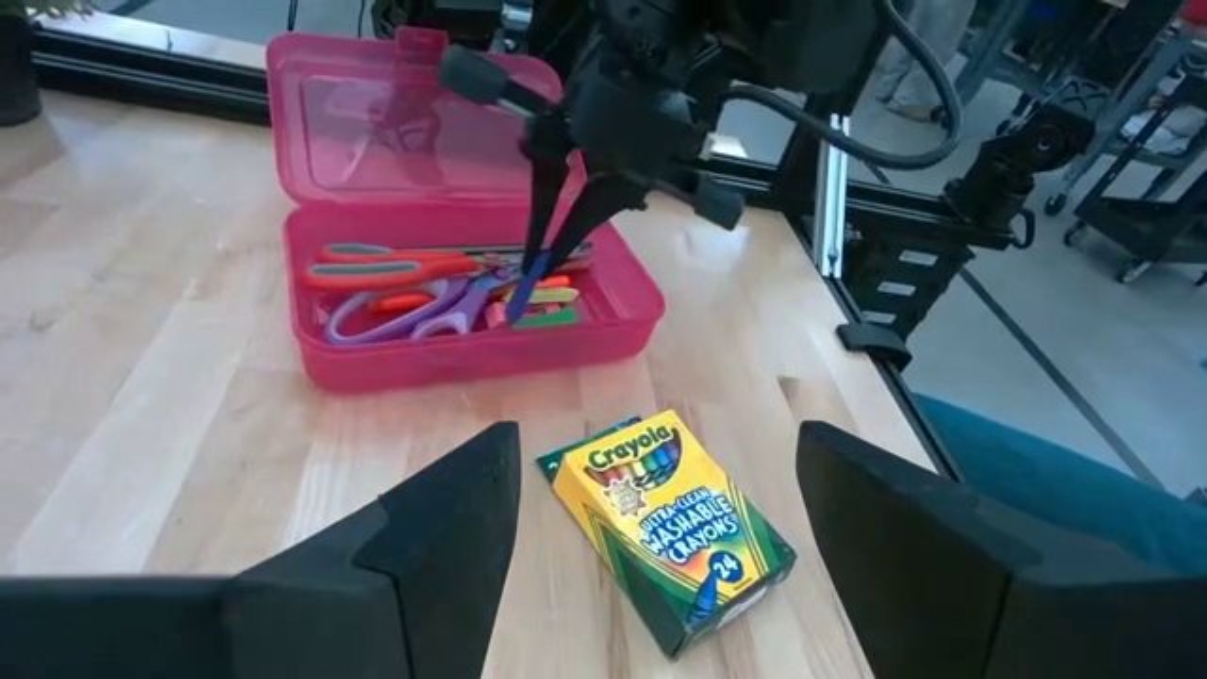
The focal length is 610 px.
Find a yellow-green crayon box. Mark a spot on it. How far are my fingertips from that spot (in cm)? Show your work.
Where the fingertips would meet: at (665, 451), depth ≈ 11.0 cm
Yellow-green crayon box: at (689, 546), depth ≈ 27.7 cm
Forward = object depth - fingertip depth = 27.7 - 11.0 = 16.7 cm
Right of the fingertips ≈ 2.7 cm
Down from the fingertips ≈ 7.2 cm
Distance = √(forward² + right² + down²) = √(16.7² + 2.7² + 7.2²) = 18.4 cm
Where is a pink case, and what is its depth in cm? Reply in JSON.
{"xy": [425, 191], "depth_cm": 42.8}
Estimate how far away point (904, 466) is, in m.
0.085
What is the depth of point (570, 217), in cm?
34.6
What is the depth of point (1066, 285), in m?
2.735
